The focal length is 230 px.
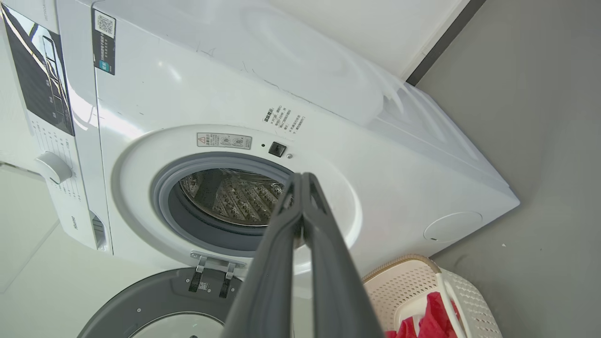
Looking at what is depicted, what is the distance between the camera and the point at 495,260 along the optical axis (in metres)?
0.451

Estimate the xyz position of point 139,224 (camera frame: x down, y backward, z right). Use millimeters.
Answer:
(132, -509, -358)

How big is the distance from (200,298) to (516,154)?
2.629 ft

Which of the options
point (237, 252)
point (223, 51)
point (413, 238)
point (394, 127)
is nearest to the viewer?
point (223, 51)

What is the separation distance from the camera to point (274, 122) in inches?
12.03

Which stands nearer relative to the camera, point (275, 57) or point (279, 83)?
point (279, 83)

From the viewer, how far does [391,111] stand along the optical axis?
1.422 feet

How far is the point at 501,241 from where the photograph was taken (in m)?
0.451

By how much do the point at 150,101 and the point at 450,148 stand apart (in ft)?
1.686

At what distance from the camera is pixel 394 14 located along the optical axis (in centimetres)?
74.0

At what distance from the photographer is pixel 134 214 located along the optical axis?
0.486 m

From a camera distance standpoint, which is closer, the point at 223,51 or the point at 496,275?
the point at 223,51

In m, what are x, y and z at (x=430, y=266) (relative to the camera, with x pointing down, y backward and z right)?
(0.187, -0.420, 0.246)

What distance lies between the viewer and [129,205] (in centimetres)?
46.4

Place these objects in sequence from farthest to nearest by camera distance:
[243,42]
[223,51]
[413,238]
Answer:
1. [413,238]
2. [243,42]
3. [223,51]

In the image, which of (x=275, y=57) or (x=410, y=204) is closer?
(x=275, y=57)

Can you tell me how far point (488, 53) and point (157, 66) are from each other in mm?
816

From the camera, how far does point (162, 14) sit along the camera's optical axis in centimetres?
26.9

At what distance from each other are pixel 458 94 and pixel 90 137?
34.92 inches

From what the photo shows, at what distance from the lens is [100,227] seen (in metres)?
0.497

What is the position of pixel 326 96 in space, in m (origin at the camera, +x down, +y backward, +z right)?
(-0.098, -0.327, 0.039)

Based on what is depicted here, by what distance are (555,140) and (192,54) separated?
643 mm

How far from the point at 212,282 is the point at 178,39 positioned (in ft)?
1.816
